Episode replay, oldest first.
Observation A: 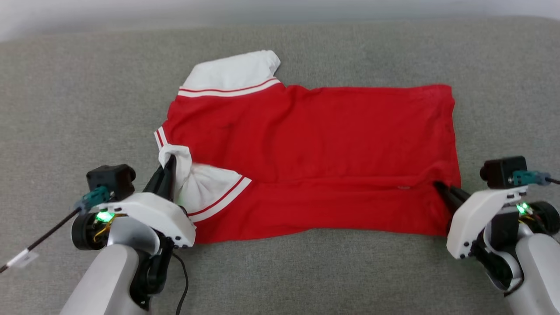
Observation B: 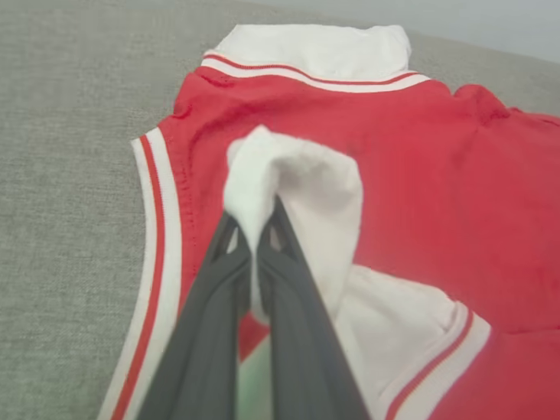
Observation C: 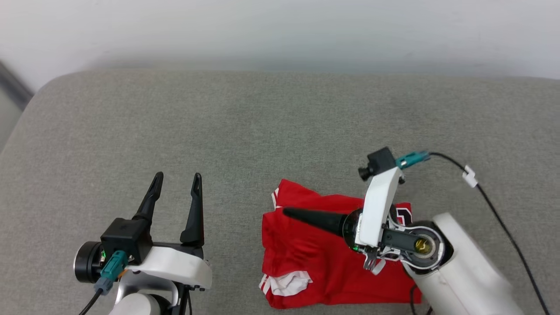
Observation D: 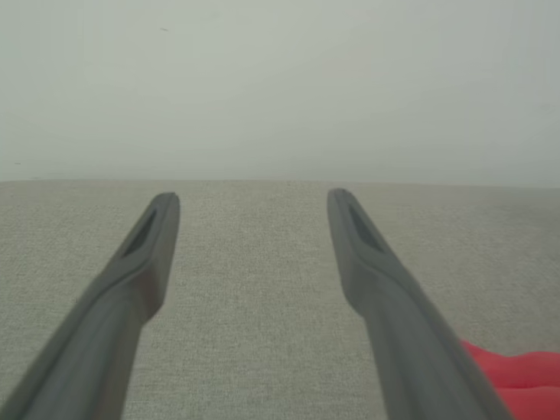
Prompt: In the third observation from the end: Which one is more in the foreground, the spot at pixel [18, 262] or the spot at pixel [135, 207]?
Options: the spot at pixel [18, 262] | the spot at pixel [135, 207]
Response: the spot at pixel [18, 262]

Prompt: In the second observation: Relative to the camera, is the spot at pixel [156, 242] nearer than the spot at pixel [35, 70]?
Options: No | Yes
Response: Yes

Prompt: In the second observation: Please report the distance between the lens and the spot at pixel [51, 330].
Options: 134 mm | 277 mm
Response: 134 mm

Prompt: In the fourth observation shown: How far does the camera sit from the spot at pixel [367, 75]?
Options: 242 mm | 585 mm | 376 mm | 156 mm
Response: 585 mm

